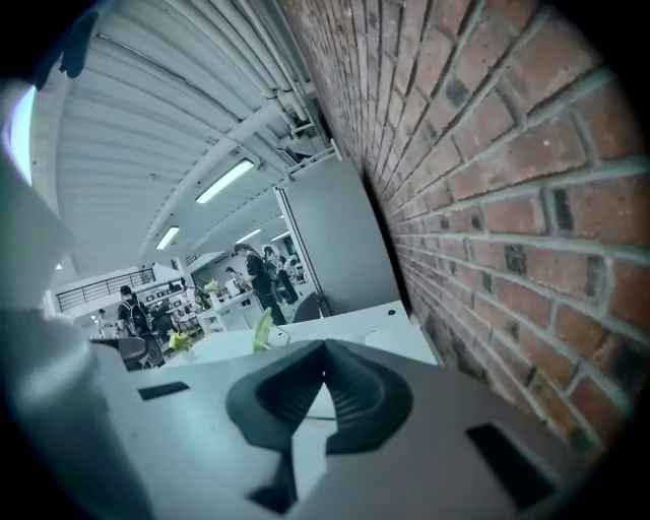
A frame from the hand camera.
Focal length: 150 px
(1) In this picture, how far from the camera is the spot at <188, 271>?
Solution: It's about 3908 millimeters away.
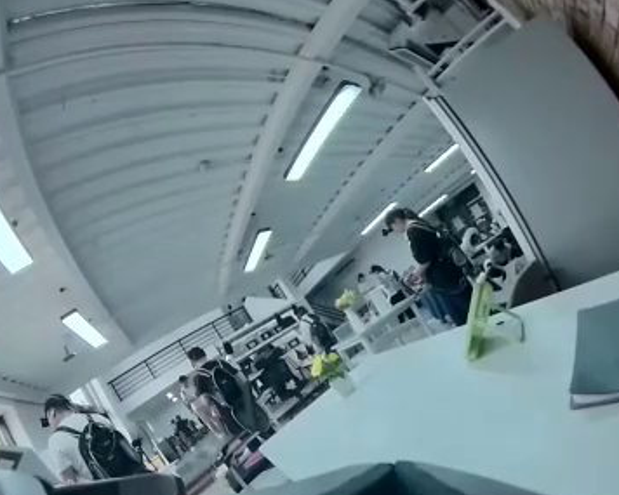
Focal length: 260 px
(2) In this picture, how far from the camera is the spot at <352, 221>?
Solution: It's about 4982 millimeters away.
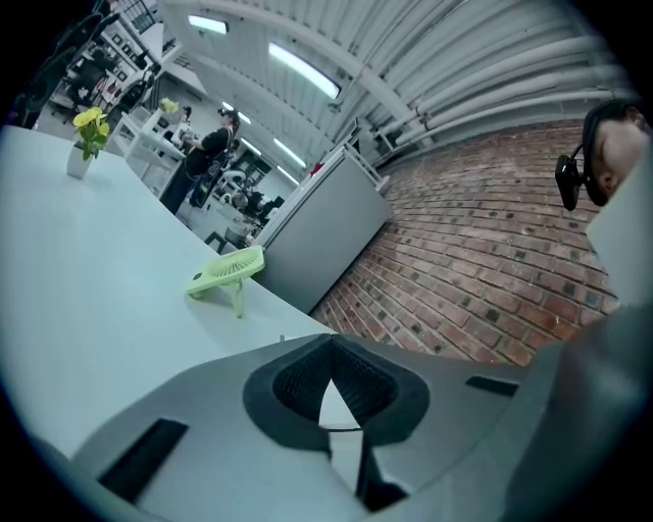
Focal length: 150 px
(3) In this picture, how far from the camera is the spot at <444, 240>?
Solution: It's about 644 millimeters away.
